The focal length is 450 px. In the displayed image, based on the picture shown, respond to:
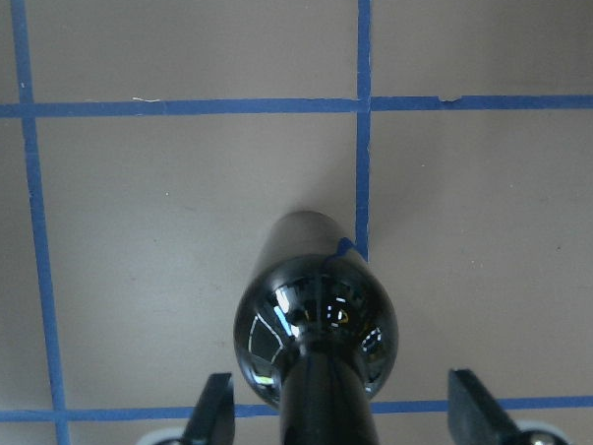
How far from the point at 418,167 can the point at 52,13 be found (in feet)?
0.92

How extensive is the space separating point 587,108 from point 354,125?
17.2 centimetres

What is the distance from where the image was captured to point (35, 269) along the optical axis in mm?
351

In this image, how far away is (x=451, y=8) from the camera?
315 mm

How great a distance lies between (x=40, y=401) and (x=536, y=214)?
1.367ft

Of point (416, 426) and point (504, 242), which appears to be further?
point (416, 426)

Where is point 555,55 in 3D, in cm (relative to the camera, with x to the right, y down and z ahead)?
(18.6, -12.0, 32.0)

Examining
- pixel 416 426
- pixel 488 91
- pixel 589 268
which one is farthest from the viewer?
pixel 416 426

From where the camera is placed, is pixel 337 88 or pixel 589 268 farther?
pixel 589 268

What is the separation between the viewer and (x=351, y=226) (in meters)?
0.34

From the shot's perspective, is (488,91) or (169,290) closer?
(488,91)

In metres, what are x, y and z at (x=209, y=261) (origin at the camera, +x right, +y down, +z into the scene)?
(-0.066, 0.030, 0.349)

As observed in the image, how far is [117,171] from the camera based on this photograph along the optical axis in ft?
1.11

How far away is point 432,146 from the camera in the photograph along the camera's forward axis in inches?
13.08

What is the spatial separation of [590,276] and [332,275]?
10.67 inches

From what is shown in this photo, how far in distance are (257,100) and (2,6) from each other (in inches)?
7.39

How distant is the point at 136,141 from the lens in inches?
13.13

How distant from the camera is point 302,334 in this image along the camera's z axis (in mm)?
171

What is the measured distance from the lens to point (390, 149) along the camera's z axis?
0.33 metres

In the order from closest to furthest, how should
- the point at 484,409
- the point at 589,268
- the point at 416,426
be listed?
the point at 484,409
the point at 589,268
the point at 416,426

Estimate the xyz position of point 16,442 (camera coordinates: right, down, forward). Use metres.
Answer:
(-0.229, 0.180, 0.376)

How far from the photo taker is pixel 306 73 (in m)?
0.32

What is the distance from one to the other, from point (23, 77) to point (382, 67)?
256 millimetres
